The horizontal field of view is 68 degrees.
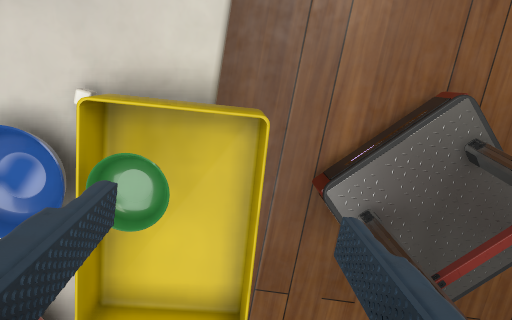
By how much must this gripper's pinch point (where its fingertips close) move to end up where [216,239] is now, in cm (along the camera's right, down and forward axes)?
(-4.4, 8.5, 35.6)

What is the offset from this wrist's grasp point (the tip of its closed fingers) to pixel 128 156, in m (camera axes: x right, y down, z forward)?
(-0.127, -0.037, 0.214)

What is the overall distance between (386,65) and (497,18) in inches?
15.50

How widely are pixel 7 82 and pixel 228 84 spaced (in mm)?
801

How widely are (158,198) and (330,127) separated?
0.949 meters

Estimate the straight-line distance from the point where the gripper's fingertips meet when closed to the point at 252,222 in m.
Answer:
0.312

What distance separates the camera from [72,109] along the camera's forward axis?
20.18 inches

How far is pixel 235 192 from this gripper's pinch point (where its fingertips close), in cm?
34.2

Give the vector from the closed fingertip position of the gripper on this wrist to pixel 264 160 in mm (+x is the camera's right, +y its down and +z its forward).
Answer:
(24, -32, 245)

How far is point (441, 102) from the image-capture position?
3.761 ft

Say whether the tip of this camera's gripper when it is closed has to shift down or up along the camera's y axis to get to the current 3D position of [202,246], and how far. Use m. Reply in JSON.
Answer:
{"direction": "down", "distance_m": 0.096}

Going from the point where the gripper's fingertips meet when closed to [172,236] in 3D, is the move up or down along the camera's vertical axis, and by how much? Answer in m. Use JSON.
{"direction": "down", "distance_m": 0.079}

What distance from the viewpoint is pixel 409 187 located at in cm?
116.2

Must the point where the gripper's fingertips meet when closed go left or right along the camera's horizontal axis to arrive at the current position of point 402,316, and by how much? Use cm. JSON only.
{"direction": "right", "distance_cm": 6.5}

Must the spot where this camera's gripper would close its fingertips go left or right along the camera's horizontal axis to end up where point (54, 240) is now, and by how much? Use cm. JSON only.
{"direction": "left", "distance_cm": 5.4}

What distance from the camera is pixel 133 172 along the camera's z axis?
1.436ft

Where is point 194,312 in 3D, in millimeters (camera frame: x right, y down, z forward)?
(-94, 232, 577)

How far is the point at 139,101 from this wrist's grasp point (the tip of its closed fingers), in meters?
0.281

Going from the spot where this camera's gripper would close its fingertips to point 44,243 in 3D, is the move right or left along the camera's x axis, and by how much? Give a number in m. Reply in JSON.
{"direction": "left", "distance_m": 0.055}

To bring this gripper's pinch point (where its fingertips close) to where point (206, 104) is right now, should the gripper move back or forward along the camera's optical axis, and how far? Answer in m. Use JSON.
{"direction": "forward", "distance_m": 0.294}
